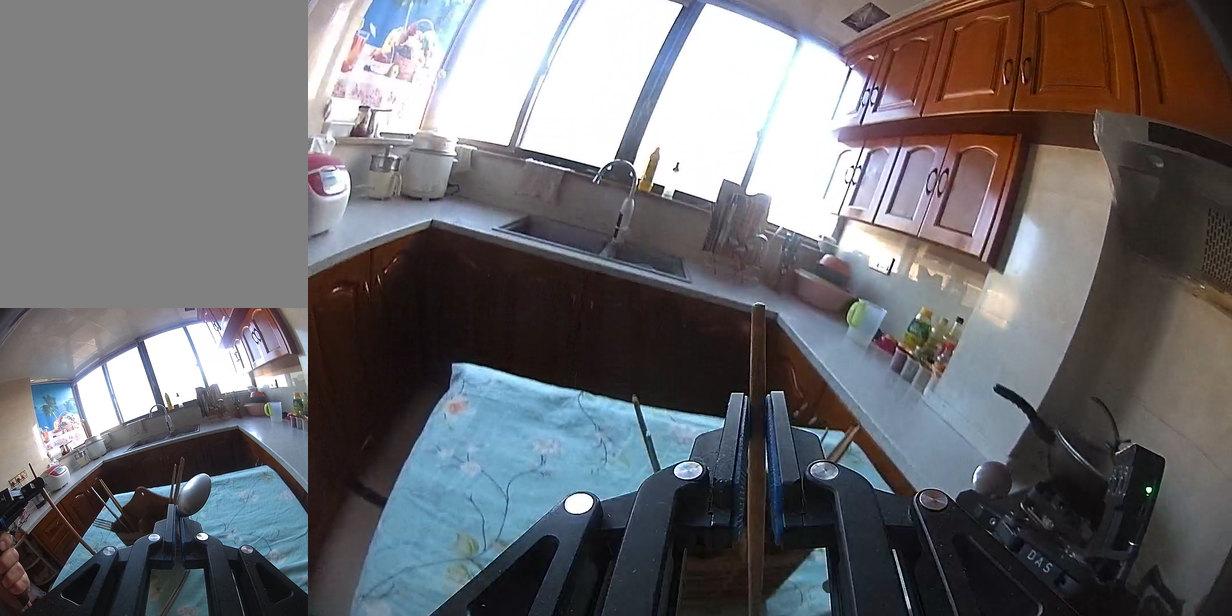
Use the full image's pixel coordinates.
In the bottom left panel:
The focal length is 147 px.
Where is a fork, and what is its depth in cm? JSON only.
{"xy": [102, 523], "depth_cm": 51.8}
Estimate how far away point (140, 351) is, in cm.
148.6
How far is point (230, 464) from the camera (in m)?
1.260
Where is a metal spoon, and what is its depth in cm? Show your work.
Pixel: (194, 497)
Edge pixels: (178, 514), (209, 476)
Apparent span = sqrt((209 - 178)^2 + (514 - 476)^2) = 49 px
True span: about 3.6 cm
Depth = focal length * true span / apparent span = 147 * 3.6 / 49 = 10.8 cm
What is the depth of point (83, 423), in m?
1.995
